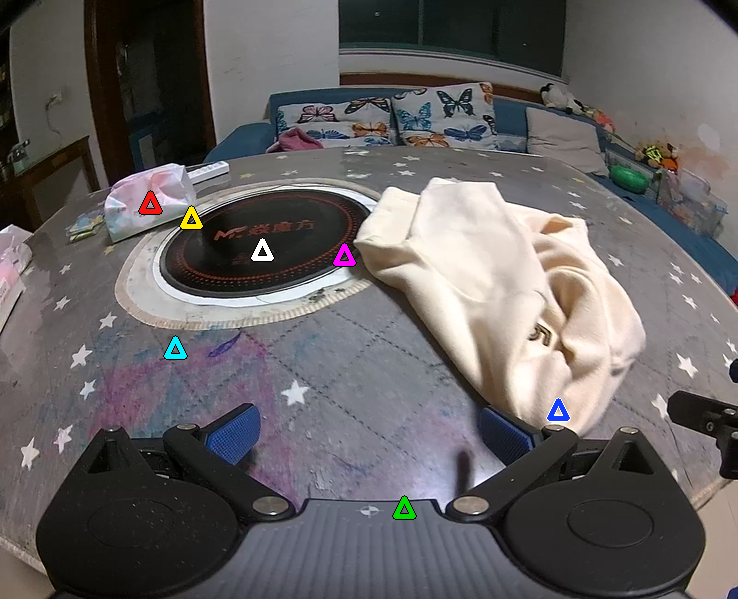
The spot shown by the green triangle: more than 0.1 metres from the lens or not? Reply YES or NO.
NO.
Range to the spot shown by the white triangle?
About 0.312 metres from the camera.
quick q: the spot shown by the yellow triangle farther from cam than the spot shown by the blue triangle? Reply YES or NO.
YES.
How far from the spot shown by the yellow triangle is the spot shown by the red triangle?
About 0.060 metres, straight-line.
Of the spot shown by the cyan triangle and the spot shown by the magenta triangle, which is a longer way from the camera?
Probably the spot shown by the magenta triangle.
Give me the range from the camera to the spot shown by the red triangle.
0.332 metres.
